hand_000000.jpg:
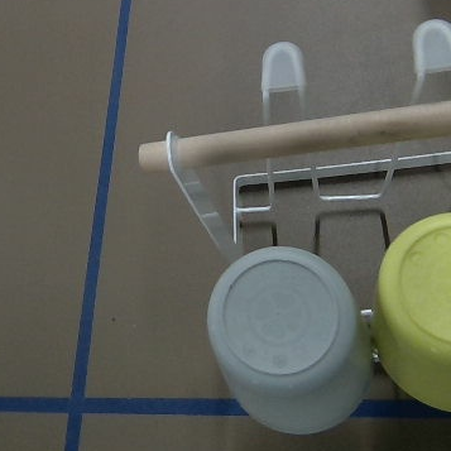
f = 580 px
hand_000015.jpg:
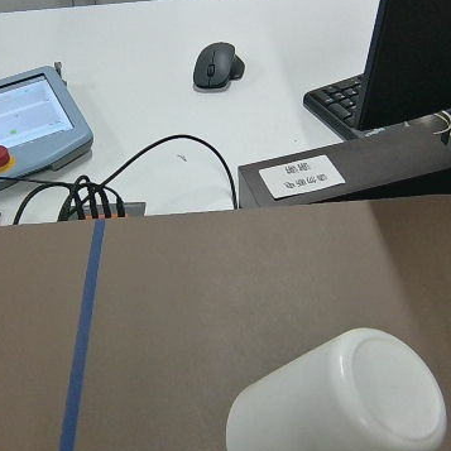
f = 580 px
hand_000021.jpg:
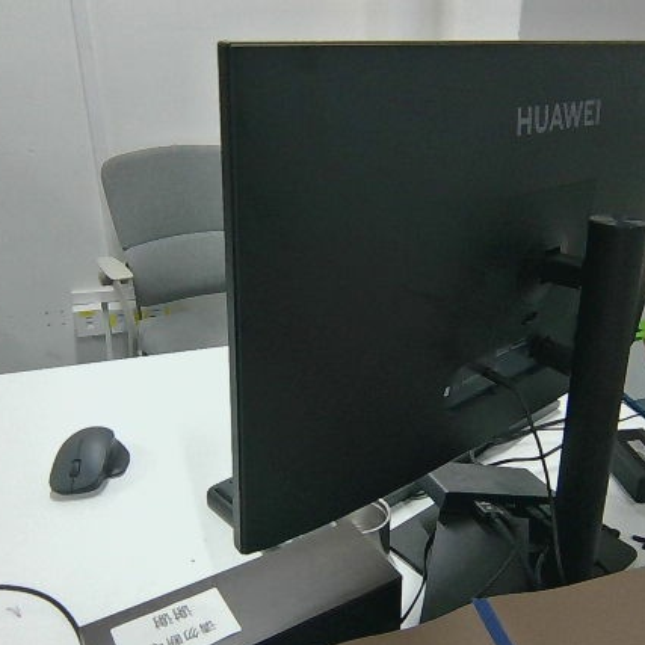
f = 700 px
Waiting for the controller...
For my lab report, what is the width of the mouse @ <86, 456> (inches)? 3.4
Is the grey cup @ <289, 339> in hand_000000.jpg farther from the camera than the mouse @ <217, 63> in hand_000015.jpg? no
